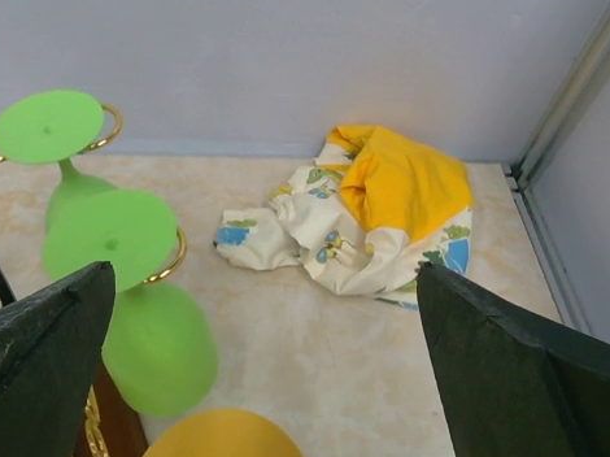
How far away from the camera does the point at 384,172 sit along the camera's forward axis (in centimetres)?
55.8

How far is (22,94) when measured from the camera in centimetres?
62.5

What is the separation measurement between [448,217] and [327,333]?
7.65 inches

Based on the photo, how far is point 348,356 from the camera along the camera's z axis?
1.778ft

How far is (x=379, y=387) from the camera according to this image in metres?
0.526

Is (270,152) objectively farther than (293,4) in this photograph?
Yes

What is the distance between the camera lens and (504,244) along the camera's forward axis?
649 mm

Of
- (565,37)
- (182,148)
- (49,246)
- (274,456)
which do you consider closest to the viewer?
(274,456)

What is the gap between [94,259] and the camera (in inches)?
10.60

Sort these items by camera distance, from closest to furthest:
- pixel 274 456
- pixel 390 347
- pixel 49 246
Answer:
pixel 274 456 → pixel 49 246 → pixel 390 347

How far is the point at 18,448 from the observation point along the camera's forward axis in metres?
0.093

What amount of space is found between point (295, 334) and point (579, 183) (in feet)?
1.337

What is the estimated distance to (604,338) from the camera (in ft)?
1.996

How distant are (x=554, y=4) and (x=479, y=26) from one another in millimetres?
82

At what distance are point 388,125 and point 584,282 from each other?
313 millimetres

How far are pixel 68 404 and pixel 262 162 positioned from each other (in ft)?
1.940

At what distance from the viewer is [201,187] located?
2.155 feet

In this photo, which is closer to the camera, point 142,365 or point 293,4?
point 142,365

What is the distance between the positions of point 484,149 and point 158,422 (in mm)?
563

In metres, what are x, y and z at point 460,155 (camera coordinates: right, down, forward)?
(0.226, -0.108, 0.750)

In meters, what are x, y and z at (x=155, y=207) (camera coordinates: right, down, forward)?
(-0.089, -0.013, 0.297)

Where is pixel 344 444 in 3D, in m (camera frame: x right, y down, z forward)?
(0.037, 0.203, 0.491)

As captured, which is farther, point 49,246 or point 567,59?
point 567,59
